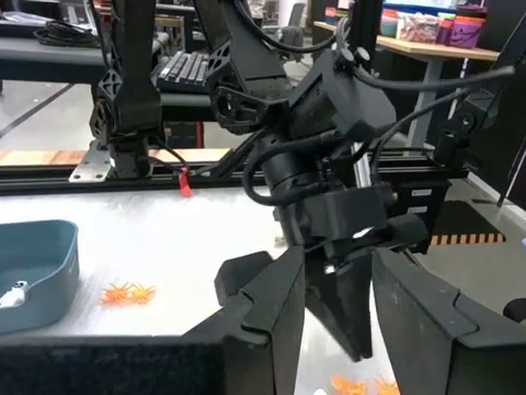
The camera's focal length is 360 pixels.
Input: How far does the blue-grey bin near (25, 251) sit from the gripper fingertips?
(1) 40cm
(2) 67cm
Output: (1) 40cm
Input: What's the image-vertical offset of the orange spider near (115, 294) from the gripper's line in the wrist camera?
(1) down 16cm
(2) up 16cm
Output: (1) down 16cm
Input: Which way is the orange spider near (115, 294) from the fingertips, left or right, and how far?
(1) right 21cm
(2) left 21cm
Output: (2) left 21cm
